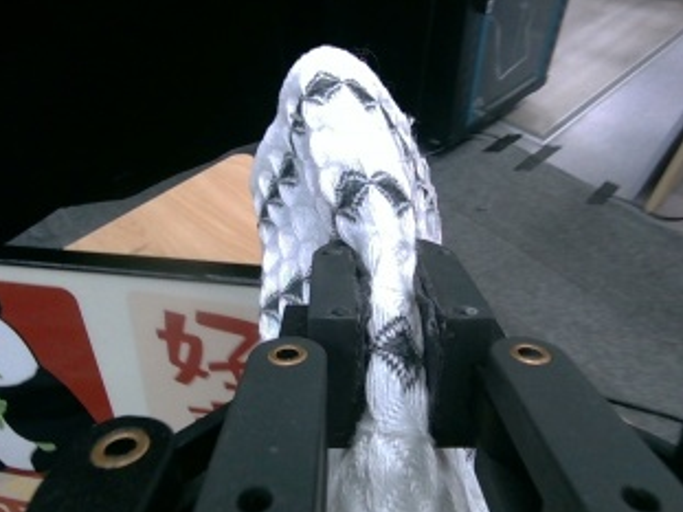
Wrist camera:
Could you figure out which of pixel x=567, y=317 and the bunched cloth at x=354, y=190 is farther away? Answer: Probably pixel x=567, y=317.
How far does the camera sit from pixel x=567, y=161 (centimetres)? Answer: It's roughly 164.9 cm from the lens.
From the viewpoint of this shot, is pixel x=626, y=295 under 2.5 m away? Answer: yes
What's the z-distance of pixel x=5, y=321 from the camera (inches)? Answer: Roughly 8.4 in from the viewpoint.
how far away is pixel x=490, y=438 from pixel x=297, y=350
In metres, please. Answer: Close to 0.032 m.
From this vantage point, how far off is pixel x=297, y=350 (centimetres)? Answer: Approximately 7.2 cm.
